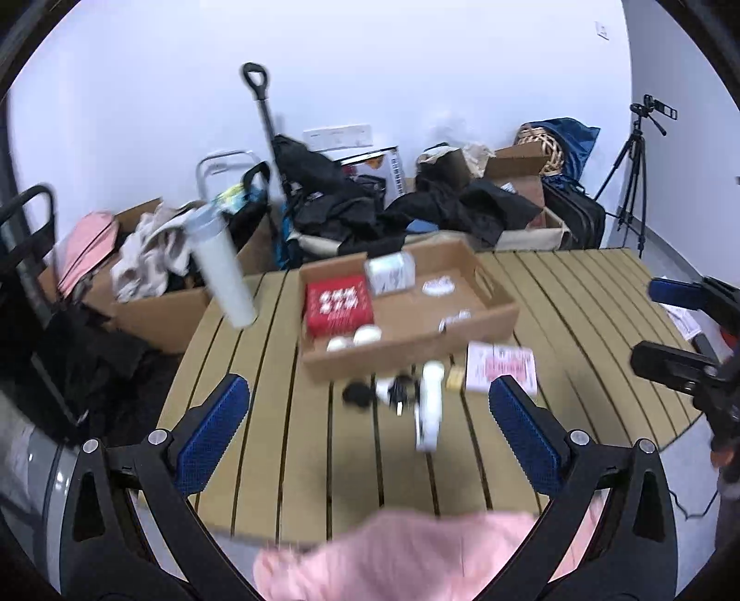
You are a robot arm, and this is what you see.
[request] From this vantage point, how far off is the spot at pixel [306, 353]? In m, please. Round it.
[reply] 0.35 m
[request] From this vantage point, how far off is the pale carton seen at [391, 272]? In m, please. Round it.
[reply] 0.49 m
[request] From this vantage point, how far off is the shallow cardboard tray seen at [502, 314]? In m, please. Round it.
[reply] 0.37 m
[request] From this vantage point, how far off is the spot at pixel [353, 171]? In m, please. Round it.
[reply] 0.93 m
[request] From this vantage point, how far off is the plug seen at [370, 391]? In m, please. Round it.
[reply] 0.35 m
[request] From this vantage point, how far off is the white tube seen at [430, 401]? In m, please. Round it.
[reply] 0.32 m
[request] Depth reading at the tall white bottle seen at [222, 267]? In m, please. Round it.
[reply] 0.42 m
[request] the red box seen at [339, 304] further from lens than the trolley handle seen at [259, 101]
Write 1 for yes and 0 for no.
[reply] 0
